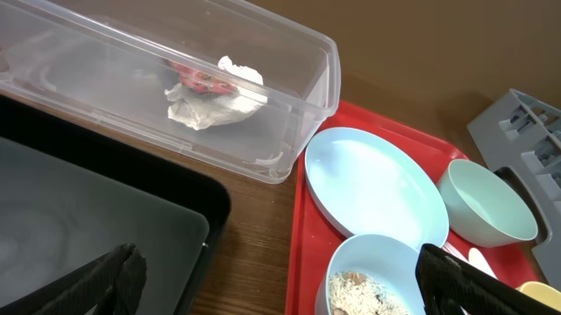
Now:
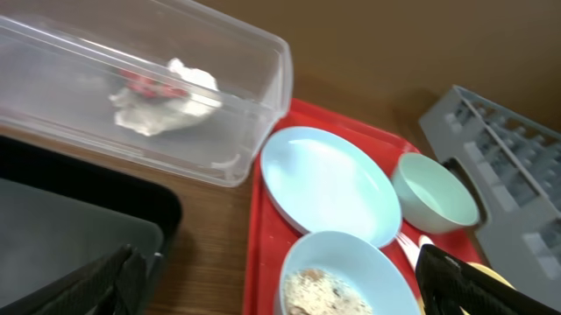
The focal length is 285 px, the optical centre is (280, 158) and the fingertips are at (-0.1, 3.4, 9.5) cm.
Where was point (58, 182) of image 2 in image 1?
[116, 169]
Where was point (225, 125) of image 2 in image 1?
[270, 122]
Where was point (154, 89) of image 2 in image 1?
[205, 85]
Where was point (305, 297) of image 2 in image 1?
[347, 300]
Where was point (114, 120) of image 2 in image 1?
[167, 114]
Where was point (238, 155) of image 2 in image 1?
[281, 152]
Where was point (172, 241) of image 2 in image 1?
[219, 233]
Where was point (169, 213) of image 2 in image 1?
[217, 204]
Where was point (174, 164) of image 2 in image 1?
[221, 159]
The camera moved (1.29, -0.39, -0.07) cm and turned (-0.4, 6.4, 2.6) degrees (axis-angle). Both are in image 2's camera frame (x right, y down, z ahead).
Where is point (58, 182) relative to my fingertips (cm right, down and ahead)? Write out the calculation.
Match in image 1: (116, 169)
Lens distortion: small, but the shift is too small to rely on once the turn is undone
Depth by eye: about 22.5 cm
Right of the camera: about -17.8 cm
Down from the camera: about 1.9 cm
Offset = (right, down, depth) - fingertips = (-17.8, 1.9, 22.5) - (-0.1, 3.4, 9.5) = (-17.7, -1.5, 13.0) cm
Between the fingers? no
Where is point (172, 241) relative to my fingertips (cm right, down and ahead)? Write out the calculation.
Match in image 1: (219, 233)
Lens distortion: small, but the shift is too small to rely on once the turn is undone
Depth by eye: about 20.9 cm
Right of the camera = (x - centre x) * depth / focal length = (172 - 280) * 20.9 / 285 = -7.9 cm
Down from the camera = (y - centre y) * depth / focal length = (241 - 158) * 20.9 / 285 = 6.1 cm
Offset = (right, down, depth) - fingertips = (-7.9, 6.1, 20.9) - (-0.1, 3.4, 9.5) = (-7.8, 2.7, 11.4) cm
Between the fingers? no
